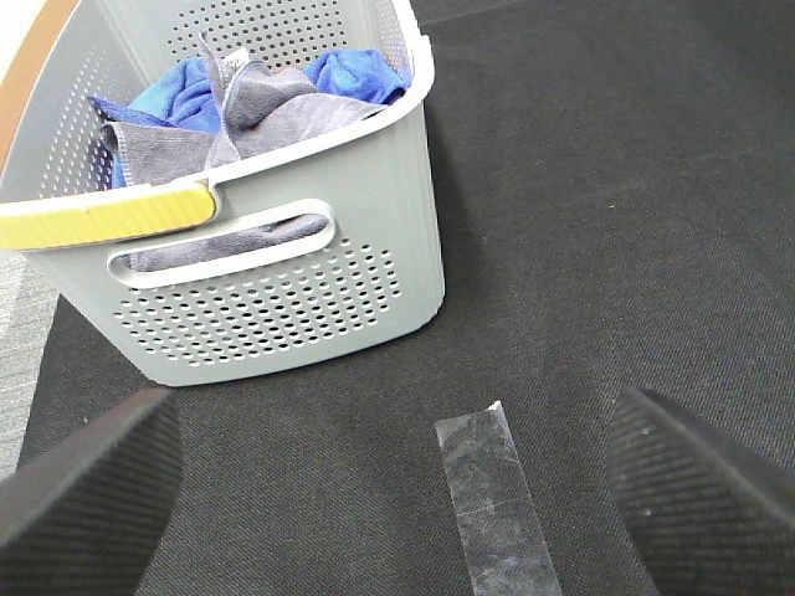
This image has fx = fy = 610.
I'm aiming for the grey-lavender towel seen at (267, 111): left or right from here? left
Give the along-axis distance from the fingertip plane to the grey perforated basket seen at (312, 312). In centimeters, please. 25
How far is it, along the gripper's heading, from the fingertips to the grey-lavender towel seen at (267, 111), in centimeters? 37
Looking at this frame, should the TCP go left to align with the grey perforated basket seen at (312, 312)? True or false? true
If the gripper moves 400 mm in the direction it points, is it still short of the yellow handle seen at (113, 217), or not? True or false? false
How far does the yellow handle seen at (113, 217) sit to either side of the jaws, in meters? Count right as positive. -0.13
